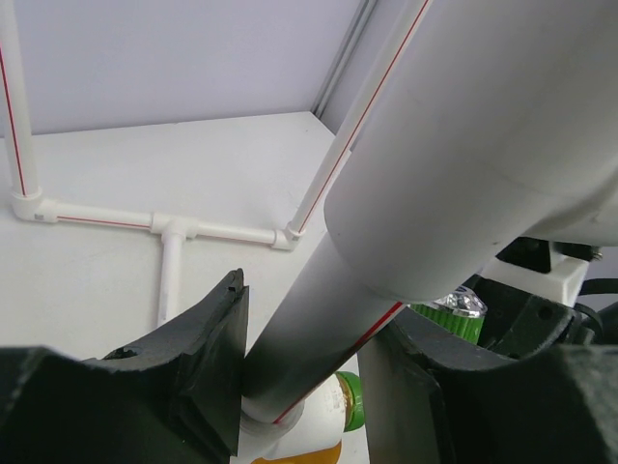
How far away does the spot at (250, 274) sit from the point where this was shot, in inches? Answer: 23.2
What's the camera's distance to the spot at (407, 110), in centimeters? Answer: 6.2
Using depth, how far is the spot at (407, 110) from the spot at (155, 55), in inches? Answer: 26.7
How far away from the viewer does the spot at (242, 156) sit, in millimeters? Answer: 773
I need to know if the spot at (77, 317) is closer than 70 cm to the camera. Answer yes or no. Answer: Yes.
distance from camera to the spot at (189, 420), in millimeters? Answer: 70
